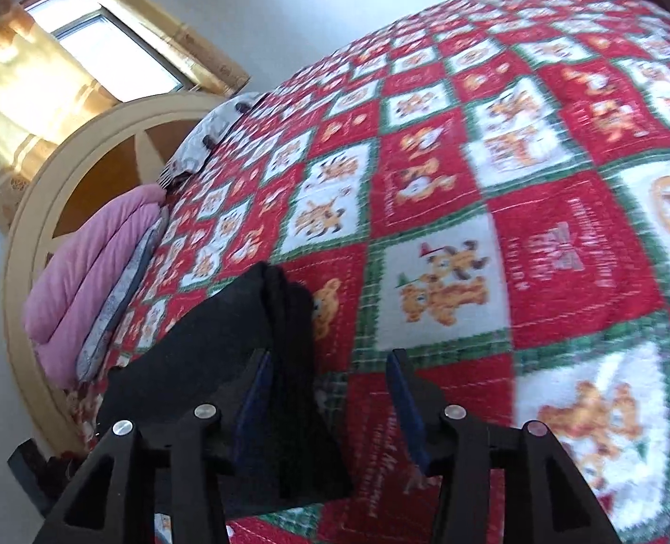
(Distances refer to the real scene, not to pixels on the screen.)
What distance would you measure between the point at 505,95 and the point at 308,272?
247 mm

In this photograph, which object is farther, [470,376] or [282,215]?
[282,215]

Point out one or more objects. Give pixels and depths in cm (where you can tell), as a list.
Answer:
- curtained window (102, 49)
- pants (229, 332): 15.3 cm
- cream headboard (64, 181)

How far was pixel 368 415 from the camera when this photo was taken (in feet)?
0.42

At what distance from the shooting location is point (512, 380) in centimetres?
10.1

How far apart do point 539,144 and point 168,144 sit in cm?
139.9

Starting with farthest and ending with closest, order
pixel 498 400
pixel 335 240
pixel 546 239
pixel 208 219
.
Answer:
pixel 208 219 > pixel 335 240 > pixel 546 239 > pixel 498 400

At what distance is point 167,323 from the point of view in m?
0.32

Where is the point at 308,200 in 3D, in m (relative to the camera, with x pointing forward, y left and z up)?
(0.279, 0.025, 0.070)

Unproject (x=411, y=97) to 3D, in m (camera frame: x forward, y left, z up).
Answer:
(0.304, -0.095, 0.215)

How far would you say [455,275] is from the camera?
0.15 meters

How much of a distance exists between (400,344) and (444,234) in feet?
0.24

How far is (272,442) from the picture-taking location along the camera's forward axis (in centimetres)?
10.9

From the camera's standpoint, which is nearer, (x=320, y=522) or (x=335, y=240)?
(x=320, y=522)

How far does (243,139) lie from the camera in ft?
2.37

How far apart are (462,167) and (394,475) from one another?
0.20 metres

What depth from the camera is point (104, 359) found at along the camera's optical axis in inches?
18.63

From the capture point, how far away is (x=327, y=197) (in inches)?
10.37
